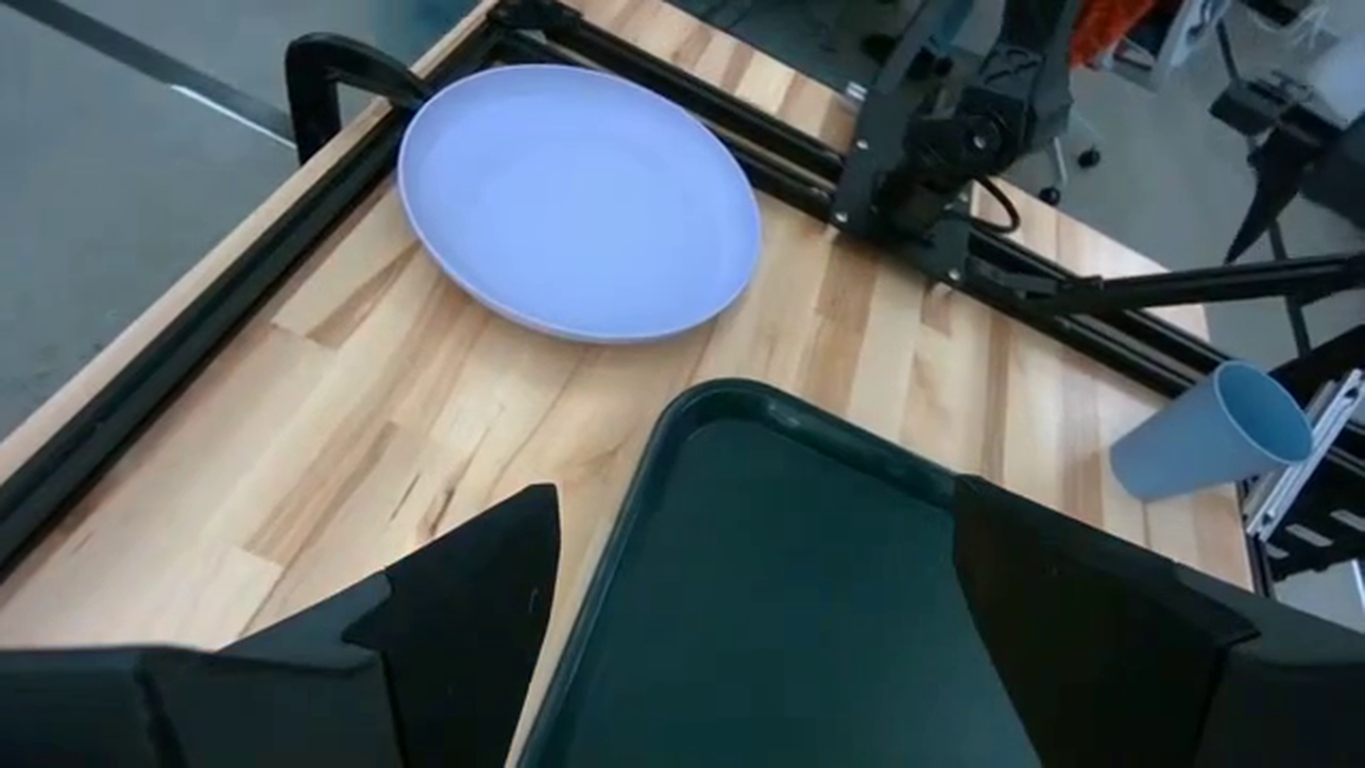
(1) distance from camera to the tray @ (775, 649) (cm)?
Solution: 39.0 cm.
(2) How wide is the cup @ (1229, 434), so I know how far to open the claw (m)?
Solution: 0.071 m.
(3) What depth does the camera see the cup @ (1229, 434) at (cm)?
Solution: 47.0 cm.
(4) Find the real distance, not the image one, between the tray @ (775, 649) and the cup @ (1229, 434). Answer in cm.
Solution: 35.2 cm.
